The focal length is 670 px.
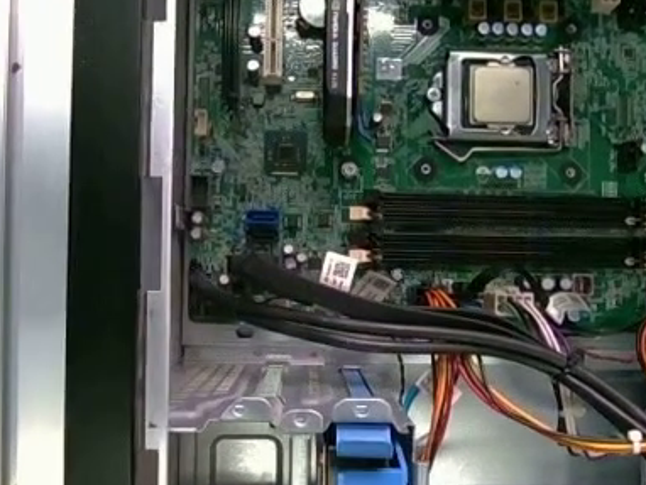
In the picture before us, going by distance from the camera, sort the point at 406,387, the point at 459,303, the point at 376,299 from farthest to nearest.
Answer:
the point at 459,303 > the point at 406,387 > the point at 376,299

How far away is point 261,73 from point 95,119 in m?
0.165

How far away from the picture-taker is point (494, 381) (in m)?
0.354

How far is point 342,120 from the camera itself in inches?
10.79

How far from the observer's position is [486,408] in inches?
13.88

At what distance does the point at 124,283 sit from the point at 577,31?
0.277 metres

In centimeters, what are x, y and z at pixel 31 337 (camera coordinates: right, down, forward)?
(-15.4, 5.0, 35.0)

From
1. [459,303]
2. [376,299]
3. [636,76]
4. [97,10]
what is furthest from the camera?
[636,76]

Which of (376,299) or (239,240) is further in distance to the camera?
(239,240)

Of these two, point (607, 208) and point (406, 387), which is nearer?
point (406, 387)

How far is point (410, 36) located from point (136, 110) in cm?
20.1

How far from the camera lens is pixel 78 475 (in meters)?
0.176

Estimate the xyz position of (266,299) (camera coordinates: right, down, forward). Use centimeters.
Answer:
(-2.4, 2.4, 28.3)

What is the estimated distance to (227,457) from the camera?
0.344 m

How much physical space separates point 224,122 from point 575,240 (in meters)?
0.187

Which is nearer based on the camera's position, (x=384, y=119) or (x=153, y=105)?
(x=153, y=105)

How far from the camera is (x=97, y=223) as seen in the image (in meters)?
0.180

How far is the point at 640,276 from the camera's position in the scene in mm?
342

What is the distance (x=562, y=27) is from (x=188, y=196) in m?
0.210

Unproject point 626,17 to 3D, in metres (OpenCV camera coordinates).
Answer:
(0.157, -0.116, 0.346)

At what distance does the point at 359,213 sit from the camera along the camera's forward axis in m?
0.322

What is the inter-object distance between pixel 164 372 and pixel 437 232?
0.186m

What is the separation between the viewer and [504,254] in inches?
13.16
